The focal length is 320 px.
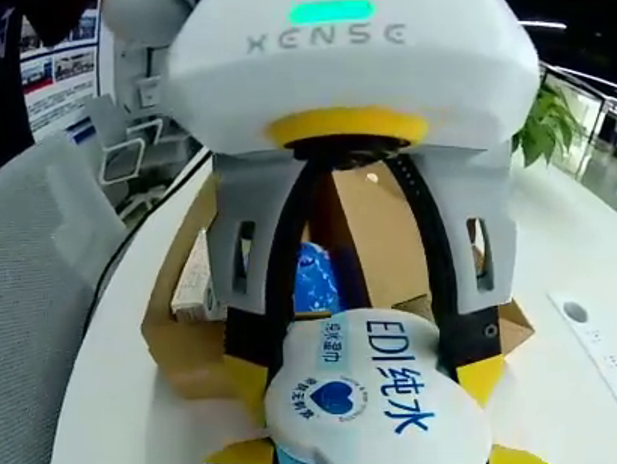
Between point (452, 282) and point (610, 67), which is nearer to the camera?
point (452, 282)

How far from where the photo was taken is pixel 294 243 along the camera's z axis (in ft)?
0.383

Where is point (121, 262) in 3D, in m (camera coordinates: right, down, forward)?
(-0.264, 0.027, 0.389)

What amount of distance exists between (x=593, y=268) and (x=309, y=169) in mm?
551

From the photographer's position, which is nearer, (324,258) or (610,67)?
(324,258)

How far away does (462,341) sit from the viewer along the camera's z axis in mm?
100

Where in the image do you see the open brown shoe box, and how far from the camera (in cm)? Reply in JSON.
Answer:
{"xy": [375, 232], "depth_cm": 29.0}

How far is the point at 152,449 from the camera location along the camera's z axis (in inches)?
7.21

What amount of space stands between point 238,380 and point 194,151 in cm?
281.7

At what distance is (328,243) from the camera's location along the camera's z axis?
0.345 m

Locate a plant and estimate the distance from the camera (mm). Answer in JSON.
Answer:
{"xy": [548, 119], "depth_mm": 481}

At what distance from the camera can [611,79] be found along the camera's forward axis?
3.301 meters

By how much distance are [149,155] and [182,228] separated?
2035mm

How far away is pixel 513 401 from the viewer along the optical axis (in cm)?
20.3

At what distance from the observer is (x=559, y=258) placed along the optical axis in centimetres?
39.6

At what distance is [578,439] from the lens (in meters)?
0.155

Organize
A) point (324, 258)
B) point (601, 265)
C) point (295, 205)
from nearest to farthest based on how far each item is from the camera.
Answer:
point (295, 205), point (324, 258), point (601, 265)

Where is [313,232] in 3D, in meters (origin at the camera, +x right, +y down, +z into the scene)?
(0.007, 0.001, 0.424)

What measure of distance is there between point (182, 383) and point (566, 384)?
1.148 feet

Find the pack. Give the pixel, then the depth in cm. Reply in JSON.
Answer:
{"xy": [375, 428], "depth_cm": 7.6}
